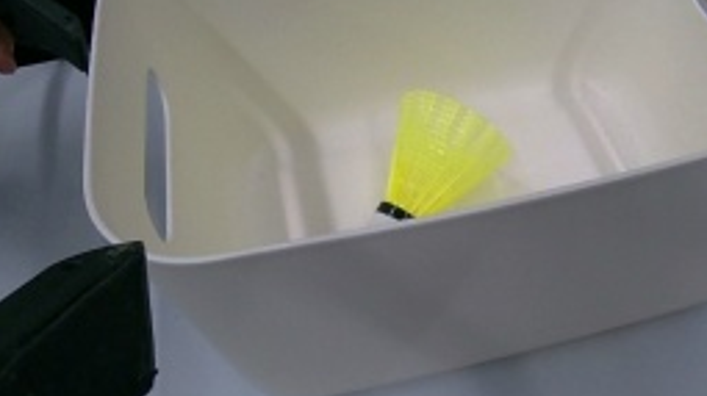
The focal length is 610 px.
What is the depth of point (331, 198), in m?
0.34
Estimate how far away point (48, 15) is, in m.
0.24
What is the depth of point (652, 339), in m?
0.29
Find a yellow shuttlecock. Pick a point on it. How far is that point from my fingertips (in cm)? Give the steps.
Where the fingertips would meet: at (432, 250), depth ≈ 11.2 cm
Yellow shuttlecock: at (453, 148), depth ≈ 32.6 cm
Forward = object depth − fingertip depth = 32.6 − 11.2 = 21.4 cm
Right of the fingertips ≈ 2.8 cm
Down from the fingertips ≈ -4.3 cm
Total distance = √(forward² + right² + down²) = √(21.4² + 2.8² + (-4.3)²) = 22.0 cm
